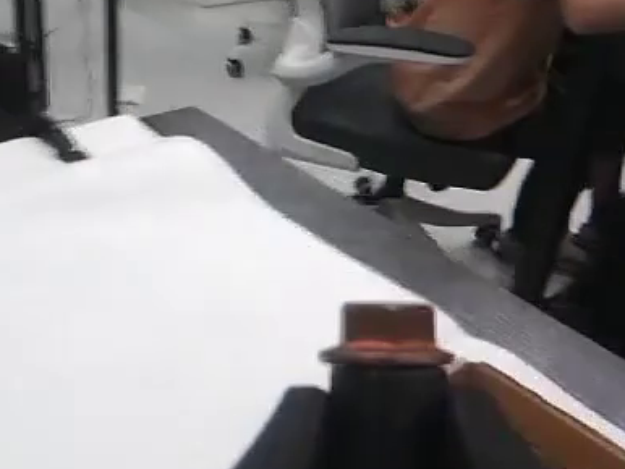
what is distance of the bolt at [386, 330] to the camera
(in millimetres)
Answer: Roughly 115 millimetres.
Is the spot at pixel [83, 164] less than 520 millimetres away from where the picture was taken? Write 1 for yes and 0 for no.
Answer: 0
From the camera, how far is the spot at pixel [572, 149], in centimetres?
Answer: Roughly 132.8 centimetres.
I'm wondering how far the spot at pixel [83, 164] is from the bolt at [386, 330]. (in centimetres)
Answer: Roughly 58.0 centimetres.
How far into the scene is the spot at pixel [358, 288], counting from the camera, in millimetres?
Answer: Roughly 544 millimetres.
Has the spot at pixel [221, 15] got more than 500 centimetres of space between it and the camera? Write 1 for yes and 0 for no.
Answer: 0
